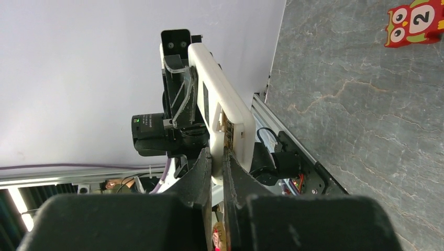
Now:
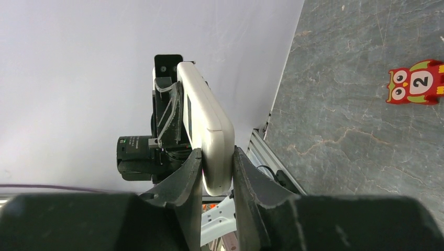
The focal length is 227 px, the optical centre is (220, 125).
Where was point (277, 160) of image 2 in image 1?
[279, 122]
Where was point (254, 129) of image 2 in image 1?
[255, 94]
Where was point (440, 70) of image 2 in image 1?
[442, 2]
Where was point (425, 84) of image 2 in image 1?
[426, 21]
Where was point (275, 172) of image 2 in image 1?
[277, 134]
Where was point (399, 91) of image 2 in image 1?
[398, 32]
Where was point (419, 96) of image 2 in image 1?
[419, 34]
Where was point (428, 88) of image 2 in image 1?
[428, 24]
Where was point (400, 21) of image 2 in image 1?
out of view
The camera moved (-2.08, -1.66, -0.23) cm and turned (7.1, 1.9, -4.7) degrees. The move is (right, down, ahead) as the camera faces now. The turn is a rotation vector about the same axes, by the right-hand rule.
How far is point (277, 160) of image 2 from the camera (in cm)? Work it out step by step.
Same point in image 1: (279, 122)
Lens distortion: small
Corrected for the turn = (279, 122) rotated by (-7.1, -1.9, 4.7) degrees = (270, 155)
Parallax in x = 270 − 277 = -7 px, too small to triangulate
Depth by eye ≈ 61.9 cm
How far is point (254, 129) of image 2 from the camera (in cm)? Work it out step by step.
Same point in image 1: (255, 94)
Lens distortion: small
Corrected for the turn = (255, 94) rotated by (-7.1, -1.9, 4.7) degrees = (248, 125)
Parallax in x = 248 − 254 = -6 px, too small to triangulate
Depth by eye ≈ 78.3 cm
